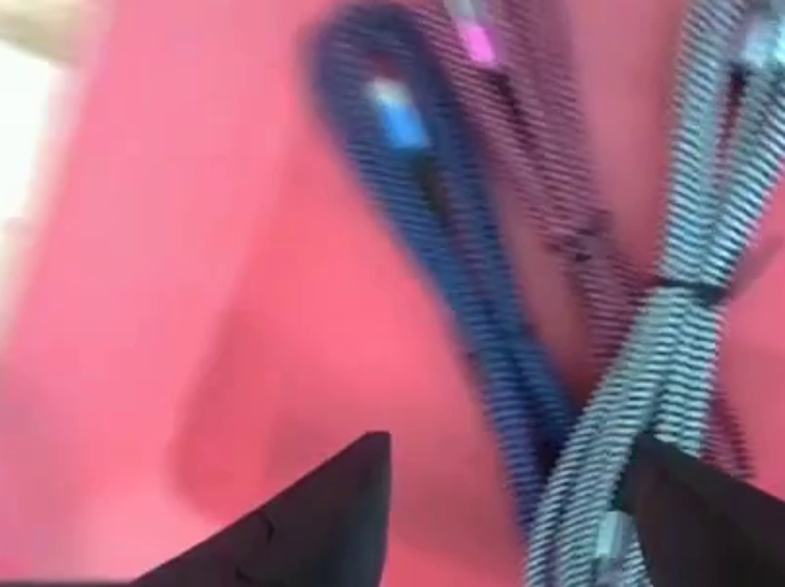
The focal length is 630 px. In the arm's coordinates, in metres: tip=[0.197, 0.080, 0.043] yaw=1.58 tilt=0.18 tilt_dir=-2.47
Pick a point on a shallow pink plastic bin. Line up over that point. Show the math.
Shallow pink plastic bin: at (229, 330)
Spot straight below the gripper: (515, 388)
Offset right in the picture: about -0.078 m
Offset up in the picture: about 0.011 m
Picture right, in the arm's axes = (cos(yaw), sin(yaw)) = (cos(1.58), sin(1.58)) = (-0.009, 1.000)
Picture up, in the arm's axes = (-sin(yaw), cos(yaw)) = (-1.000, -0.009)
Move = offset right * picture right + offset up * picture up = -0.078 * (-0.009, 1.000) + 0.011 * (-1.000, -0.009) = (-0.010, -0.078) m
New position = tip + move = (0.197, 0.080) + (-0.010, -0.078) = (0.187, 0.002) m
Distance to move = sqrt((-0.010)^2 + (-0.078)^2) = 0.079 m
Lined up to begin with (within 0.02 m)? 0.079 >= 0.02, so no
